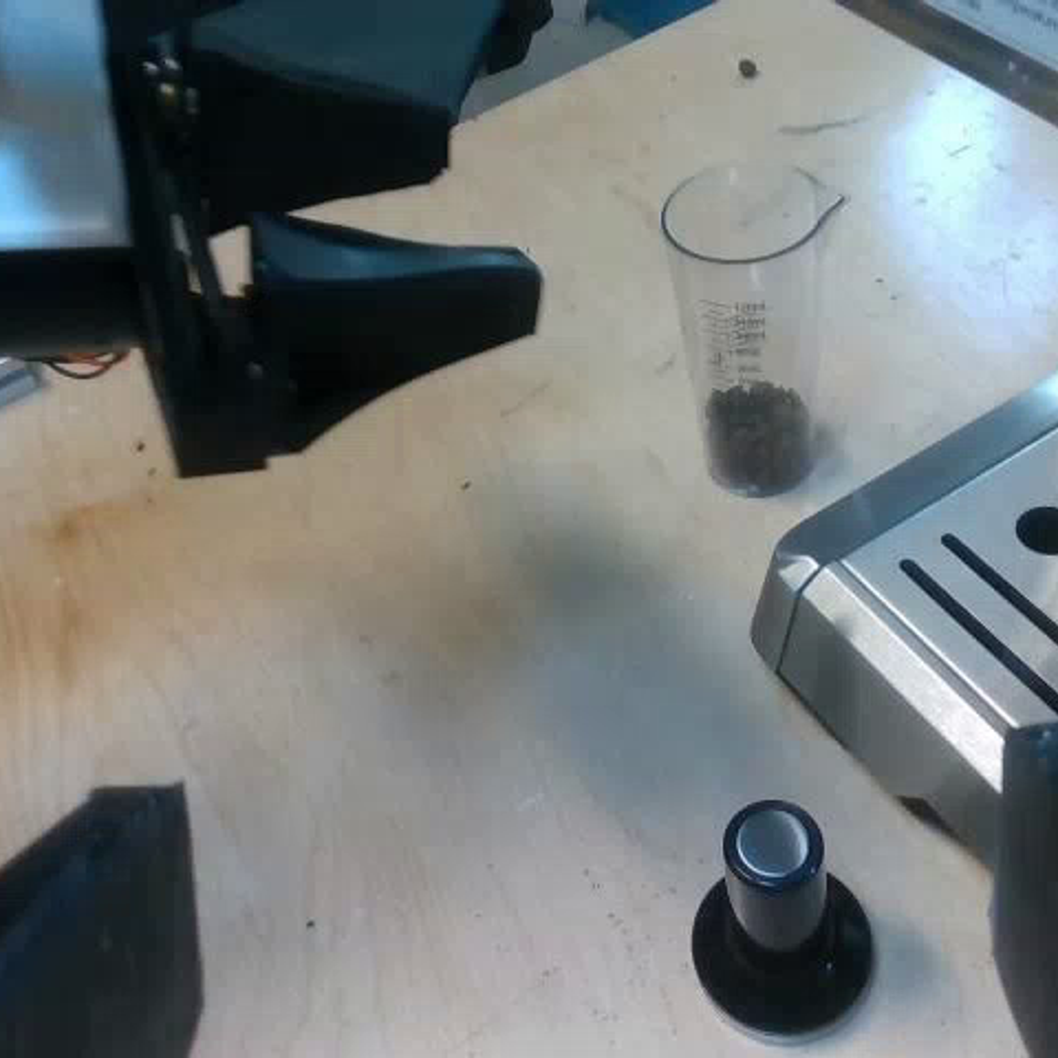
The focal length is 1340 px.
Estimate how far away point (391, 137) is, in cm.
37.9
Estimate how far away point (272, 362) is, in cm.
29.7
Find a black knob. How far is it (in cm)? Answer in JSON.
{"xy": [781, 900], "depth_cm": 33.1}
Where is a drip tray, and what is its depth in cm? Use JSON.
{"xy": [1041, 598], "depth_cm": 38.3}
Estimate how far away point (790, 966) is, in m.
0.363
